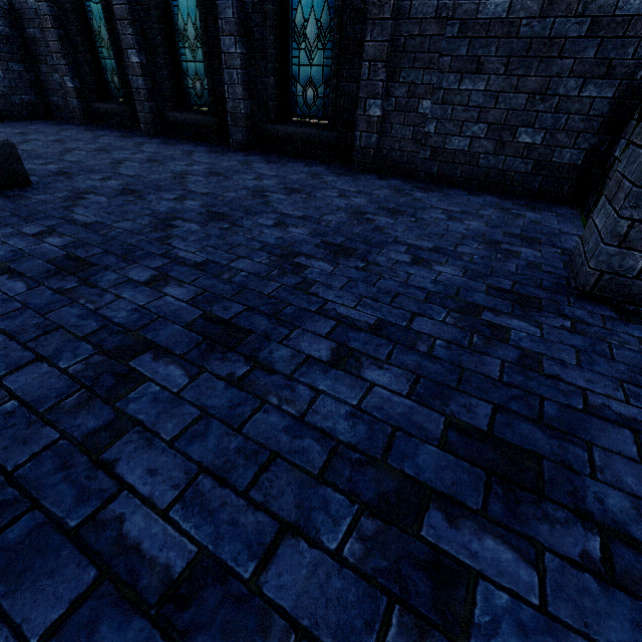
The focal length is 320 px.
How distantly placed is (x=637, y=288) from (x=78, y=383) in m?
3.48

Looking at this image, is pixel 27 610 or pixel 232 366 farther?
pixel 232 366

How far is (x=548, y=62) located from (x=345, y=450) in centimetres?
566

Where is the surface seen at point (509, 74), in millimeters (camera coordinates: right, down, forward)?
(2602, -3407, 4441)

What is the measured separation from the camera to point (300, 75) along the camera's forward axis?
6211 mm

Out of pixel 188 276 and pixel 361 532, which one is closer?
pixel 361 532

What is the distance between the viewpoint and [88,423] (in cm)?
133

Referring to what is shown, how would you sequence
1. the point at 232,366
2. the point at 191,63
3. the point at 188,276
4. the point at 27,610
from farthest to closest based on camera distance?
the point at 191,63
the point at 188,276
the point at 232,366
the point at 27,610

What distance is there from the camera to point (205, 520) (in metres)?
1.06

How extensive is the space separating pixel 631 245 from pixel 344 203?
289cm

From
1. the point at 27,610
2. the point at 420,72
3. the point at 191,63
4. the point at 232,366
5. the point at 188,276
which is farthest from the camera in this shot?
the point at 191,63

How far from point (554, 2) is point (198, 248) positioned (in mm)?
5239

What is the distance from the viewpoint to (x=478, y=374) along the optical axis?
5.57 feet

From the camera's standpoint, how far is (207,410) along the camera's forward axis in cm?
141

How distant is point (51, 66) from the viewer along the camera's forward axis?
889cm

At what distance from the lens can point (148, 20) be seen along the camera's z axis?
6977mm

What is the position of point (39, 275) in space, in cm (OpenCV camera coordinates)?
(-199, -32, 228)

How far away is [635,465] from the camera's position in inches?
51.6

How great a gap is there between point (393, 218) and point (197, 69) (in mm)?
6705

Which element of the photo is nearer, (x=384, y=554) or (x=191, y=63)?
(x=384, y=554)

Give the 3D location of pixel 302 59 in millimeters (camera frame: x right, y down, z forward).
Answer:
(-350, -4929, 6055)

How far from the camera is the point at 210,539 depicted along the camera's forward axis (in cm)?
102

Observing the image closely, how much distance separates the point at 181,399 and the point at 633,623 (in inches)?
66.4
